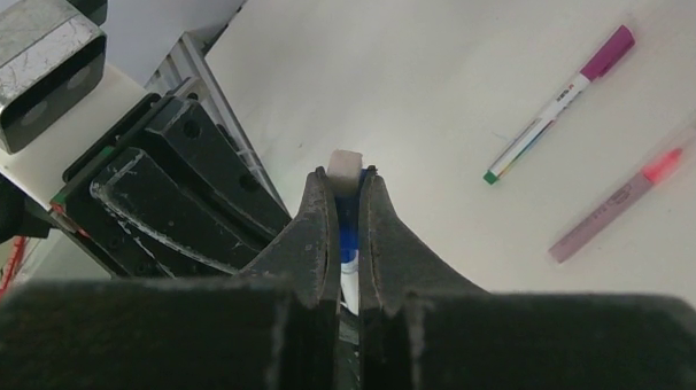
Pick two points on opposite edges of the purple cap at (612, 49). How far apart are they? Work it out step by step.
Real span ≈ 4.1 cm
Edge pixels: (587, 78), (629, 32)
Span in the image = √((629 − 587)² + (78 − 32)²) = 62 px
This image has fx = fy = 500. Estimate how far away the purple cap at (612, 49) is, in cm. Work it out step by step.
Distance from the camera = focal length × real span ÷ span in the image = 500 × 4.1 ÷ 62 = 33.1 cm
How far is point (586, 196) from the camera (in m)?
0.324
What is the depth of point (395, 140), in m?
0.429
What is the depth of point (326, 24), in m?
0.524
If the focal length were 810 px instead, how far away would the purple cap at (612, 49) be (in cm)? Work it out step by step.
Distance from the camera = focal length × real span ÷ span in the image = 810 × 4.1 ÷ 62 = 53.6 cm
